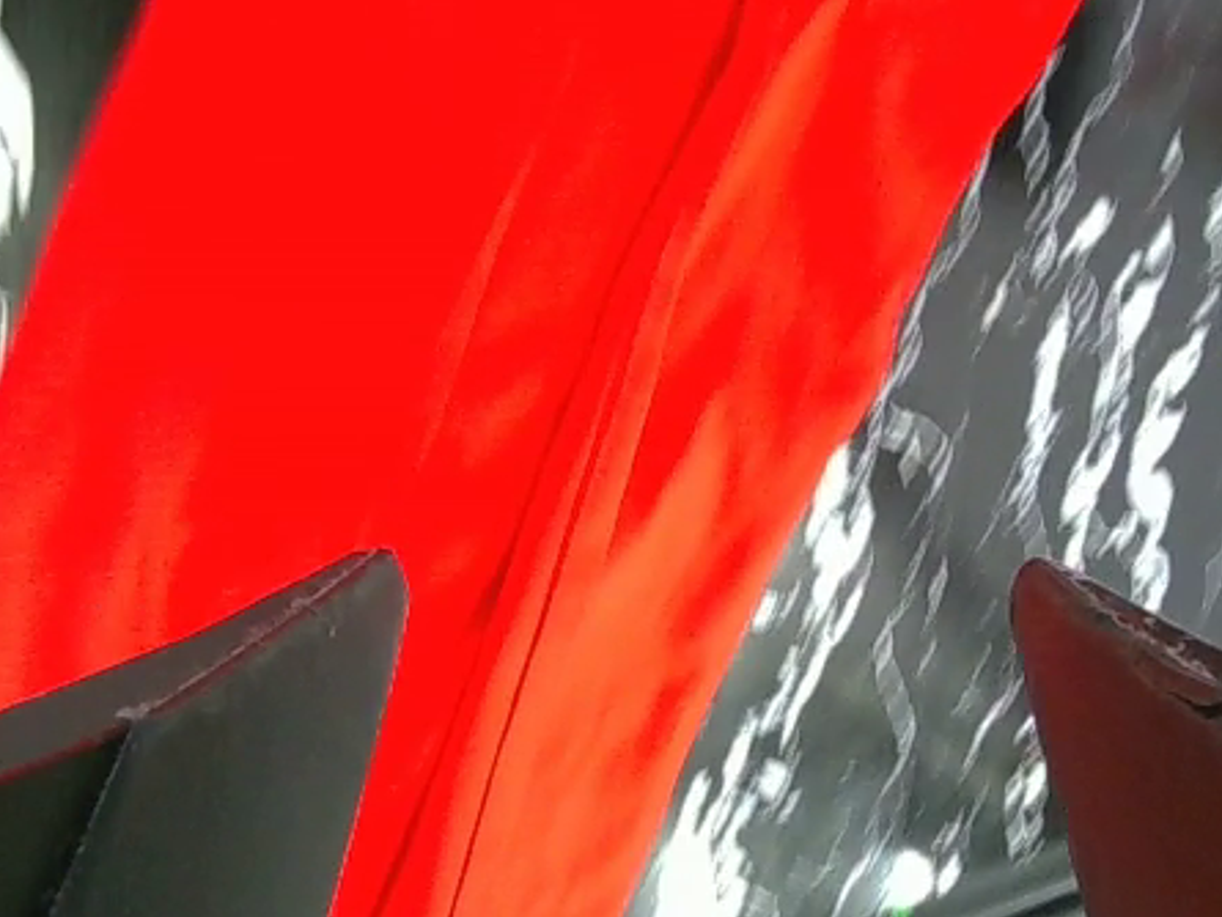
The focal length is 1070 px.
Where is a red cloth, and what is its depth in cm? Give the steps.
Location: (547, 116)
Edge pixels: (108, 97), (818, 464)
Apparent size = √((818 - 108)² + (464 - 97)²) = 799 px
Real size ≈ 22.8 cm
Depth = focal length · real size / apparent size = 1070 · 22.8 / 799 = 30.5 cm
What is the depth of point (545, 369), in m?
0.306
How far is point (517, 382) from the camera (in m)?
0.304
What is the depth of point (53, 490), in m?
0.254
